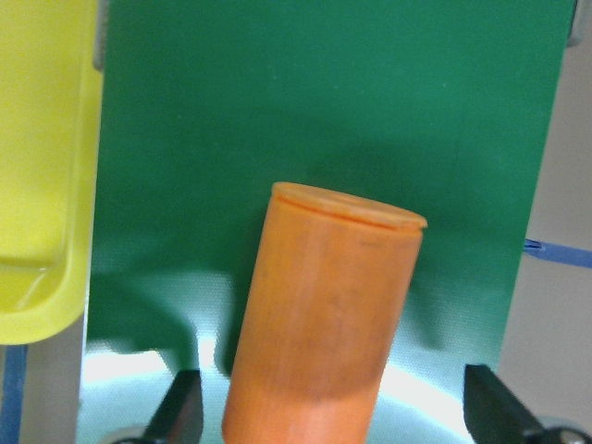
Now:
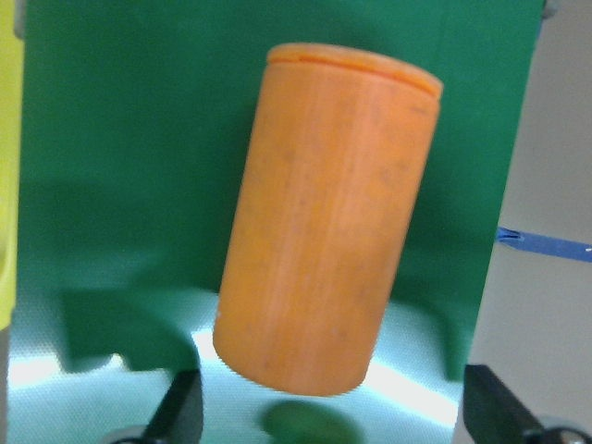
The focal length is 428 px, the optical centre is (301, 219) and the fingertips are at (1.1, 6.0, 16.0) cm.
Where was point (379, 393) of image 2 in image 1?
[392, 395]
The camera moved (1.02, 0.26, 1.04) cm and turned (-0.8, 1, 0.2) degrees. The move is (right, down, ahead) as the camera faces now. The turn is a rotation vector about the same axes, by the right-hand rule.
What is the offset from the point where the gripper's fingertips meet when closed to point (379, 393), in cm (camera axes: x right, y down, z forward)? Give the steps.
In image 1: (392, 395)
Lens distortion: small
With the camera's turn undone = (392, 395) rotated by (0.8, -1, -0.2) degrees = (384, 387)
Parallax in y = 387 - 393 = -6 px, too small to triangulate
Depth by eye ≈ 15.1 cm
Right of the camera = (x - centre x) * depth / focal length = (379 - 301) * 15.1 / 428 = 2.8 cm
Down from the camera = (y - centre y) * depth / focal length = (393 - 219) * 15.1 / 428 = 6.1 cm
Offset = (right, down, depth) - fingertips = (2.8, 6.1, 15.1) - (1.1, 6.0, 16.0) = (1.7, 0.1, -0.9) cm
Between the fingers? yes
